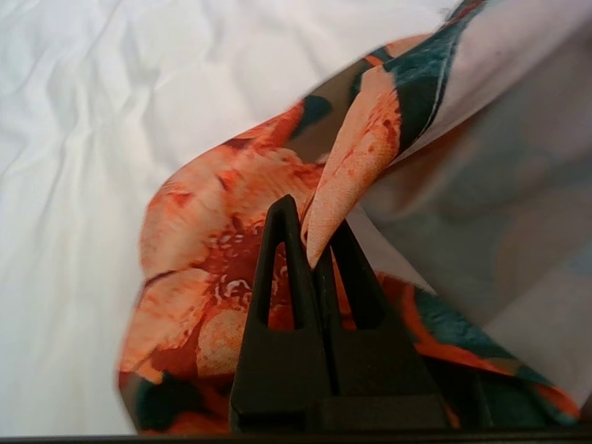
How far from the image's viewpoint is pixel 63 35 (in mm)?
295

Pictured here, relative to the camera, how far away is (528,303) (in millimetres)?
175

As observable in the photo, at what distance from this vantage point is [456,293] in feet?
0.597

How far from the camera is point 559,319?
0.170 metres

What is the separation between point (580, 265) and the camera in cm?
17.6

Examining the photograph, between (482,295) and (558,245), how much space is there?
0.129 feet

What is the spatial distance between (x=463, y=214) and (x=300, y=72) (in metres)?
0.124

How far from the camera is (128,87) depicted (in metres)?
0.267

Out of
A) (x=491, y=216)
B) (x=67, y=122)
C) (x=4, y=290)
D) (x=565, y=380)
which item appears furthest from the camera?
(x=67, y=122)

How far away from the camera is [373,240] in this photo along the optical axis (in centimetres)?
19.1

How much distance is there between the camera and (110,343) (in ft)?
0.673

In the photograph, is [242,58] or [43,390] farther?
[242,58]

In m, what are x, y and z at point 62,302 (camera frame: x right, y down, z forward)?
(-0.133, 0.046, 0.218)

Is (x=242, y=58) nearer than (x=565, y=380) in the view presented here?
No

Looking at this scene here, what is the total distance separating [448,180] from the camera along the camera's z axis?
0.629ft

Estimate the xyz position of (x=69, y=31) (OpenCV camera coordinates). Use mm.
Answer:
(-174, -146, 296)

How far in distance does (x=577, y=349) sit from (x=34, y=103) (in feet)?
1.146

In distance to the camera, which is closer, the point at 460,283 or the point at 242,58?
the point at 460,283

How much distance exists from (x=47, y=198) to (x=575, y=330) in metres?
0.289

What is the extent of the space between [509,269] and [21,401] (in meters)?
0.248

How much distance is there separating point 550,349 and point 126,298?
0.201 m

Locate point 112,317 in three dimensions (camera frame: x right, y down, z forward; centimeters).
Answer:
(-10.0, 5.2, 21.0)

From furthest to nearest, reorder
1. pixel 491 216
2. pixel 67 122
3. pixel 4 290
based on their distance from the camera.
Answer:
pixel 67 122 → pixel 4 290 → pixel 491 216
